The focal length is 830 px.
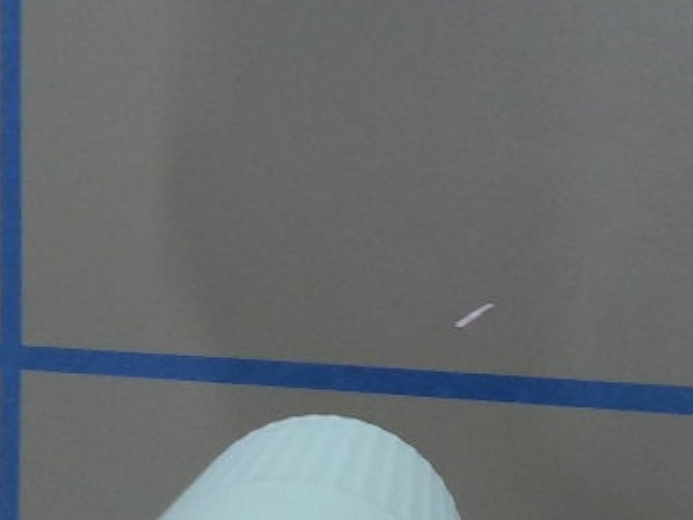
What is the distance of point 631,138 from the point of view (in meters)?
0.28

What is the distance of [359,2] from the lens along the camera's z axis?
12.17 inches

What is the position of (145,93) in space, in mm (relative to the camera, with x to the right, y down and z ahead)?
(-78, -64, 330)

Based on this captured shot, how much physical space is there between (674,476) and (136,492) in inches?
8.02

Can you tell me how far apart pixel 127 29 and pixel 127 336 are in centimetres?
12.0

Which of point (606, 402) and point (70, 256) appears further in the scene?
point (70, 256)

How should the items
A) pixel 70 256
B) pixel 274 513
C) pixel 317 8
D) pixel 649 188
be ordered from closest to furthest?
pixel 274 513 → pixel 649 188 → pixel 317 8 → pixel 70 256

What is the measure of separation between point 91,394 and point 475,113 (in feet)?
0.61

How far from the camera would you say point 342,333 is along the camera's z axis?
310 mm

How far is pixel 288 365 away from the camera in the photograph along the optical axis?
1.033 feet

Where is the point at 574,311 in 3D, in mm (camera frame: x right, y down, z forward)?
(81, 18, 289)

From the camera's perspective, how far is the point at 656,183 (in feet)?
0.93

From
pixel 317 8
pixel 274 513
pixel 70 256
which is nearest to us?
pixel 274 513

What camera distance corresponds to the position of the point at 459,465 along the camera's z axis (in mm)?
299

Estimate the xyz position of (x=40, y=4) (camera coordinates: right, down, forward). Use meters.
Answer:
(-0.121, -0.101, 0.341)

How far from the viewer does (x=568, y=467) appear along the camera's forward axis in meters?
0.29

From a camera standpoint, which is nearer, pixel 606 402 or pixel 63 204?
pixel 606 402

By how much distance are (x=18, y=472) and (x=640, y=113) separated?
0.914 ft

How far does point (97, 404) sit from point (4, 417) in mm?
42

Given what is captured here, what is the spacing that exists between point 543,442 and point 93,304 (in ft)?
0.60

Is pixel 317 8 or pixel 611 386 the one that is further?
pixel 317 8

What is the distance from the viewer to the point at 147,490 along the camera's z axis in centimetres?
32.7

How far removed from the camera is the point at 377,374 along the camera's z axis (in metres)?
0.31
